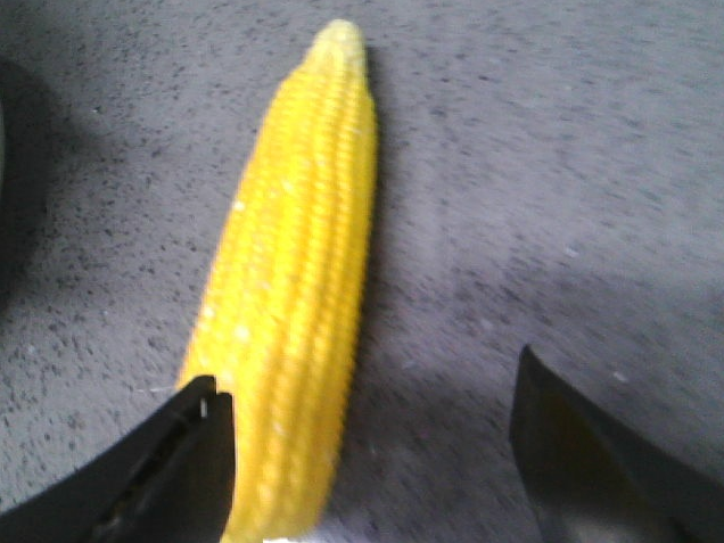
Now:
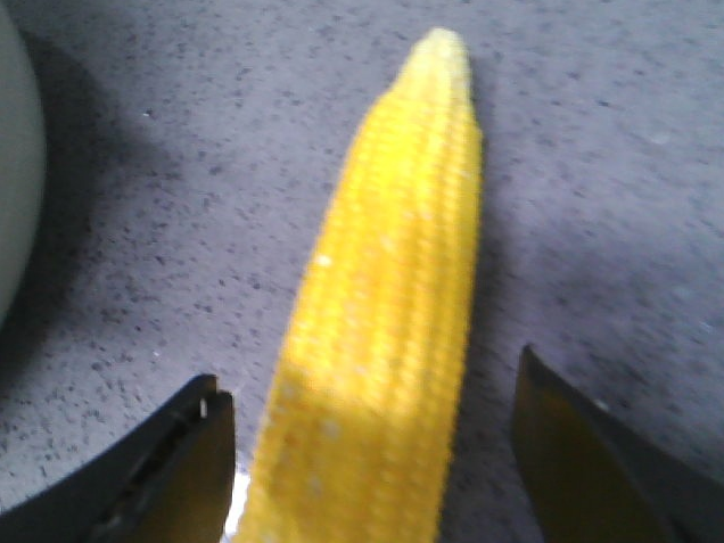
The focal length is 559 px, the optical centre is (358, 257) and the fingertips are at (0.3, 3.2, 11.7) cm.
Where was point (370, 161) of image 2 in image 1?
[276, 123]
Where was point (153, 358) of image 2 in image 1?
[103, 316]
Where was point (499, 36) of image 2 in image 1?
[396, 29]
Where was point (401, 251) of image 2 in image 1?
[299, 191]
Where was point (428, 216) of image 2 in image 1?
[323, 164]
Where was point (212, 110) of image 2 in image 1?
[152, 103]
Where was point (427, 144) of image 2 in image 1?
[323, 107]
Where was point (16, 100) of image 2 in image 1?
out of view
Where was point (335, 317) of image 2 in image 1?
[245, 247]
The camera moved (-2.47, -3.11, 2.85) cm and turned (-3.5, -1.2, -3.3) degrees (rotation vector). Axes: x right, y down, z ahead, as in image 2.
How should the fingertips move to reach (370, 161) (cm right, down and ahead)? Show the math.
Match in image 1: (276, 123)
Lens distortion: small
With the camera's turn undone = (276, 123) rotated by (3.5, 1.2, 3.3) degrees = (296, 82)
Parallax in y = 82 - 161 = -79 px
Pixels from centre = 82 - 257 = -175 px
Depth = (focal length * move down - pixels from centre * move ahead) / parallax = (559 * (-3.11) - (-175) * 2.85) / (-79) = (-1738.49 - (-498.75)) / (-79) = -1239.74 / (-79) = 15.7 cm
Right of the camera = (x - centre x) * depth / focal length = (370 - 358) * 15.7 / 559 = 0.3 cm
Down from the camera = (y - centre y) * depth / focal length = (161 - 257) * 15.7 / 559 = -2.7 cm
Offset = (right, down, depth) - fingertips = (0.3, -2.7, 15.7) - (0.3, 3.2, 11.7) = (0.0, -5.9, 4.0) cm
Between the fingers? no
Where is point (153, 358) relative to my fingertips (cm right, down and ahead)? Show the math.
Match in image 1: (103, 316)
Lens distortion: small
With the camera's turn undone = (103, 316) rotated by (3.5, 1.2, 3.3) degrees = (116, 267)
Parallax in y = 267 - 358 = -91 px
Pixels from centre = 267 - 257 = 10 px
Depth = (focal length * move down - pixels from centre * move ahead) / parallax = (559 * (-3.11) - 10 * 2.85) / (-91) = (-1738.49 - 28.5) / (-91) = -1766.99 / (-91) = 19.4 cm
Right of the camera = (x - centre x) * depth / focal length = (153 - 358) * 19.4 / 559 = -7.1 cm
Down from the camera = (y - centre y) * depth / focal length = (358 - 257) * 19.4 / 559 = 3.5 cm
Offset = (right, down, depth) - fingertips = (-7.1, 3.5, 19.4) - (0.3, 3.2, 11.7) = (-7.4, 0.3, 7.7) cm
Between the fingers? no
